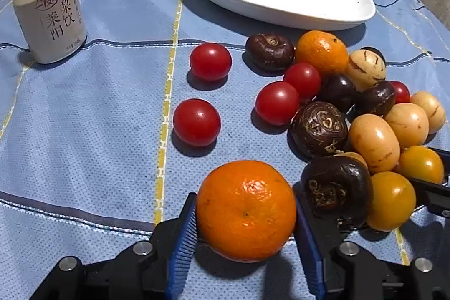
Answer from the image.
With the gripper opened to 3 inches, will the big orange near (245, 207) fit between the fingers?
Yes.
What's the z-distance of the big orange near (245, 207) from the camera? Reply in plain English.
It's roughly 3.8 inches from the lens.
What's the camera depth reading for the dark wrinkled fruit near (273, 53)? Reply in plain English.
I'd say 7.9 inches.
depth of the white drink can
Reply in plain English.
Maybe 5.5 inches.
